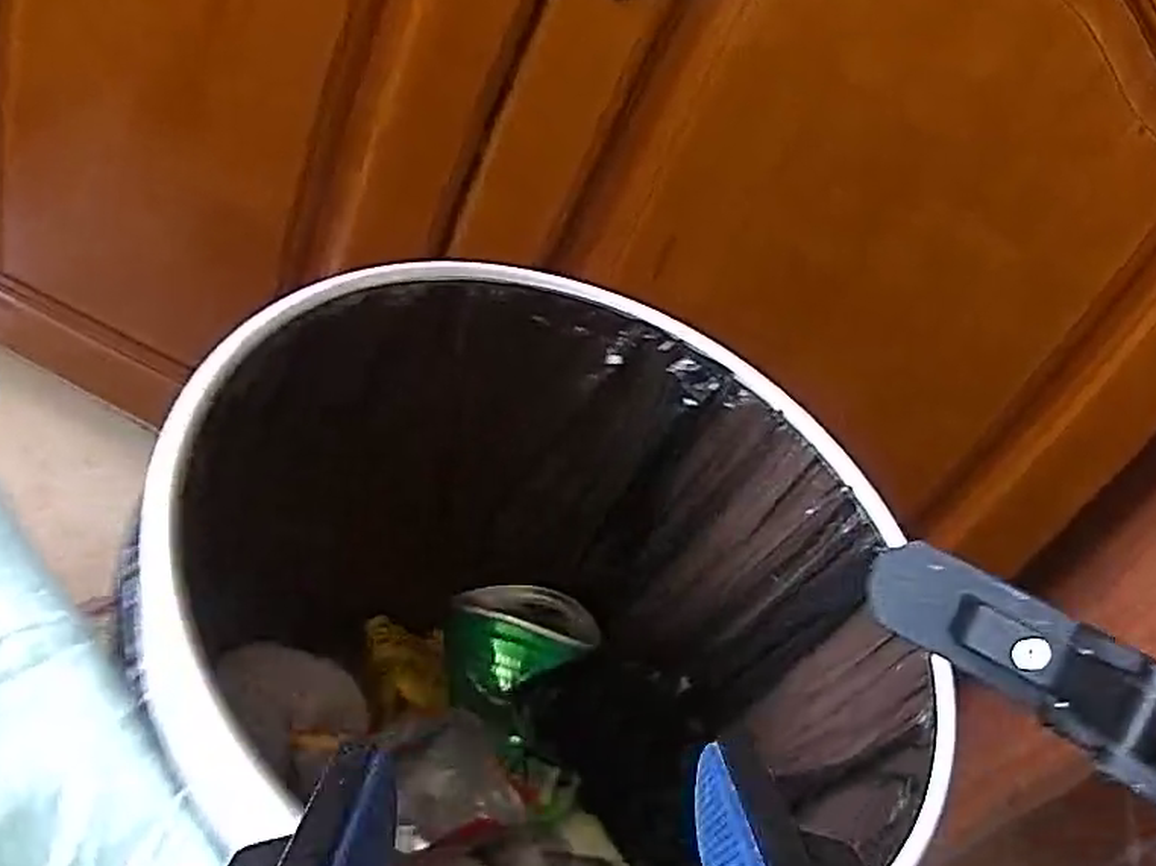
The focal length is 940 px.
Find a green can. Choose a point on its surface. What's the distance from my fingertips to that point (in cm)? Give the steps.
Where the fingertips would meet: at (536, 771), depth ~ 13.1 cm
Green can: at (508, 633), depth ~ 29.6 cm
Forward = object depth - fingertip depth = 29.6 - 13.1 = 16.5 cm
Right of the fingertips ~ -0.9 cm
Down from the fingertips ~ -0.1 cm
Distance = sqrt(forward**2 + right**2 + down**2) = sqrt(16.5**2 + (-0.9)**2 + (-0.1)**2) = 16.5 cm
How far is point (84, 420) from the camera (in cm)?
73.0
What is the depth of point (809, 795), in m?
0.25
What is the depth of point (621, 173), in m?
0.49
